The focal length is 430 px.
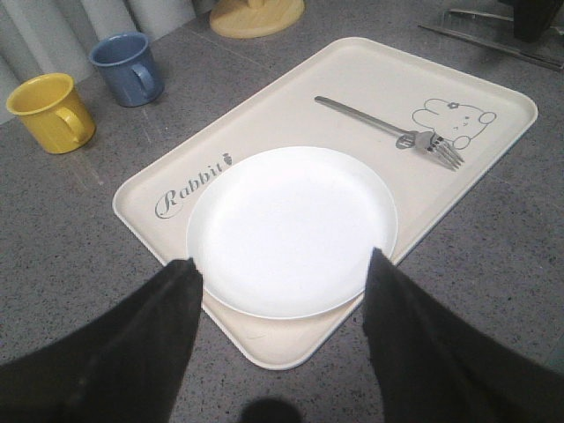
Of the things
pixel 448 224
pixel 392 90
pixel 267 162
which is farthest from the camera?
pixel 392 90

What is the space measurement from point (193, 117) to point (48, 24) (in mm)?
234

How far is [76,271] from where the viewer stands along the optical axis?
39.9 centimetres

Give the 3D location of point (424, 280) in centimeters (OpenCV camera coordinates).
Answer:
(11.2, 7.0, 34.3)

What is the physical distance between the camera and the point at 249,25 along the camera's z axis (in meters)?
0.643

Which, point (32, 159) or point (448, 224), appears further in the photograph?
point (32, 159)

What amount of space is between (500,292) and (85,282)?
34.6cm

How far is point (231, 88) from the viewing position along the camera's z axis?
55.9cm

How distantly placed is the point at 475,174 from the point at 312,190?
151 mm

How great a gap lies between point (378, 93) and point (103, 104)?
1.173 ft

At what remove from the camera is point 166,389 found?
0.100 metres

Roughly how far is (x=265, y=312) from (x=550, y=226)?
0.797 ft

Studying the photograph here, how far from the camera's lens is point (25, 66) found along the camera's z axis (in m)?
0.589

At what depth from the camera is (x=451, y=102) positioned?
47.3cm

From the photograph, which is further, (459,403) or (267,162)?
(267,162)

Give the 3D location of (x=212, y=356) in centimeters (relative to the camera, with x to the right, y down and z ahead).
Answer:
(-5.3, 12.4, 32.6)

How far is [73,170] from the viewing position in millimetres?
496

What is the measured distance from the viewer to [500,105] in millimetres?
459

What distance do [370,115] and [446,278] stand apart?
0.690 feet

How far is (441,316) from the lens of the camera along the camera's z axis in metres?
0.090

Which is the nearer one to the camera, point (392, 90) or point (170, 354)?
point (170, 354)

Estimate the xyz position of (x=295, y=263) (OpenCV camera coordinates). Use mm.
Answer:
(11, 61, 365)

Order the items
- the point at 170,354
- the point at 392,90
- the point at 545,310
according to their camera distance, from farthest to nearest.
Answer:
the point at 392,90 → the point at 545,310 → the point at 170,354
